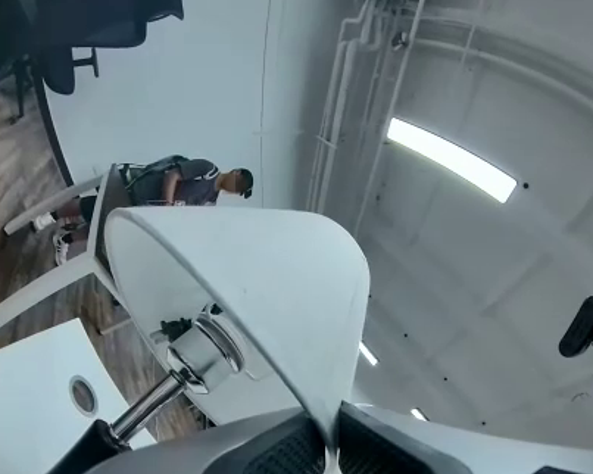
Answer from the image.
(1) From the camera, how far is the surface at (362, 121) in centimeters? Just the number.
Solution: 265
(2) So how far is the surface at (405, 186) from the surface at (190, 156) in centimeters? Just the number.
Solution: 271
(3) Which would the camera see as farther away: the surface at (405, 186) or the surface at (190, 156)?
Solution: surface at (405, 186)
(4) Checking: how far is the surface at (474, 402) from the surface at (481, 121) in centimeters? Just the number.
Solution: 397
